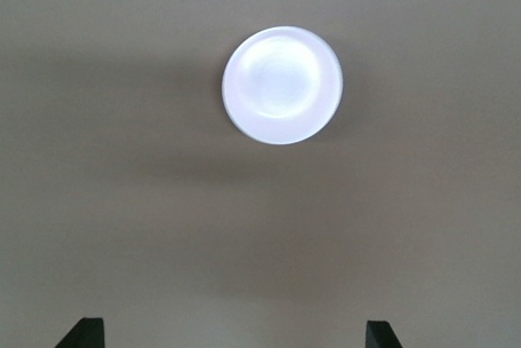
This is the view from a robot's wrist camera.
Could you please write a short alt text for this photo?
A round white dish sits on a plain greyish-brown surface, with two dark gripper tips at the bottom edge.
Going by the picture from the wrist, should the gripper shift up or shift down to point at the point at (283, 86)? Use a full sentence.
Aiming the end effector at the point at (283, 86) requires, in the camera image, a move up.
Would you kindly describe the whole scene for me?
A plain, greyish-brown surface fills the view, with soft shadows across it. A round, pale object that looks like a shallow bowl or dish rests near the top, its centre bright. Two dark tips, probably the gripper's fingers, show at the bottom edge.
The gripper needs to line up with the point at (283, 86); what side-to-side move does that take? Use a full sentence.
Taken left-right from the claw, the point at (283, 86) is located 3.0 centimeters right.
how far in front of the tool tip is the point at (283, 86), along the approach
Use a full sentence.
To be level with the point at (283, 86), the gripper must still advance 33.6 centimeters.
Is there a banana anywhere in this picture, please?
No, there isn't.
